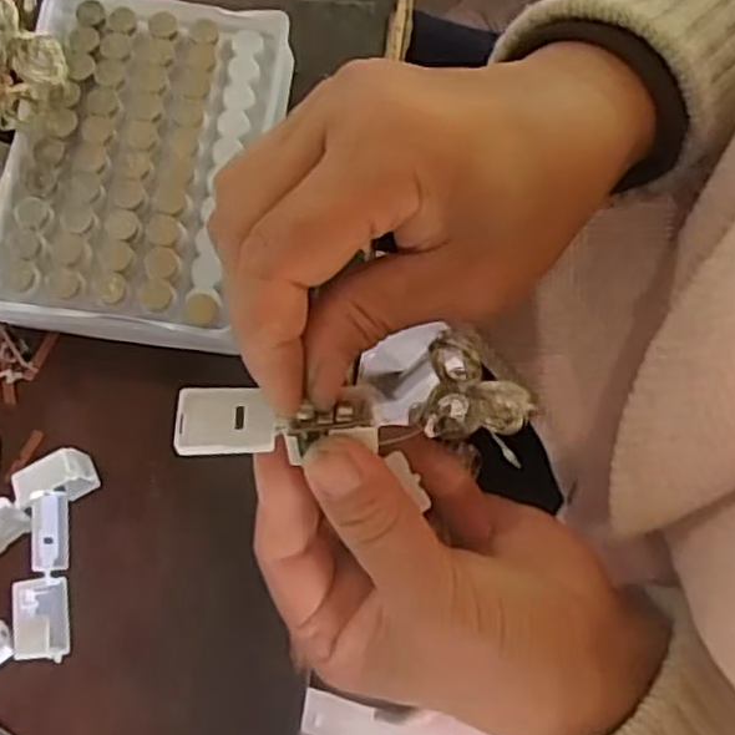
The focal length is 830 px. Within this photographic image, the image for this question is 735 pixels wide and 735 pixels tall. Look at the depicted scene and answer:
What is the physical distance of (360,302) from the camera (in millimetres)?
221

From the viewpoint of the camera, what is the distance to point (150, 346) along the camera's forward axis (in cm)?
30.6

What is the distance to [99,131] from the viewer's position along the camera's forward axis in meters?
0.293

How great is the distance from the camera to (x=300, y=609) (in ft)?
0.822

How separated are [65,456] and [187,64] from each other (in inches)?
5.95

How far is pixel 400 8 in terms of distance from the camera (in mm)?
353

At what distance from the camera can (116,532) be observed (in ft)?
0.982

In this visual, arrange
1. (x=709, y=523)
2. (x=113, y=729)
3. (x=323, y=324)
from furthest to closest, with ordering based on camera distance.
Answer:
(x=113, y=729) → (x=709, y=523) → (x=323, y=324)

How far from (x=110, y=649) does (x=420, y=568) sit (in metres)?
0.131

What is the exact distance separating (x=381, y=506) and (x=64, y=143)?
17.8cm

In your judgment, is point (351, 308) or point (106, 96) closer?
point (351, 308)

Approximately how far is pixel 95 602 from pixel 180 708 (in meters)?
0.047

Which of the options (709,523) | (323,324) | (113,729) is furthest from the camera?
(113,729)

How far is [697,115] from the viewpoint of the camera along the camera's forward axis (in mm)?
247

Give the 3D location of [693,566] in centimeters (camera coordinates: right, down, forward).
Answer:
(9.2, 5.6, 24.8)

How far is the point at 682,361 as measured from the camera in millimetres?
217

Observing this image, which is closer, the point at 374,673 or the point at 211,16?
the point at 374,673

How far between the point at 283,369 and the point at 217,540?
0.122m

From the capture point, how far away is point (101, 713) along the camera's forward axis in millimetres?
283

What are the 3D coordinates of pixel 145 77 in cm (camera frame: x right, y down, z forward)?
(-8.3, -10.8, 30.2)

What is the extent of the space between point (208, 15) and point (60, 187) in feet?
0.284

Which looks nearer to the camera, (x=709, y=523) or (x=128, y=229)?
(x=709, y=523)

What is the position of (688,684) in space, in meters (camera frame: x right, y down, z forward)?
(0.090, 0.089, 0.247)
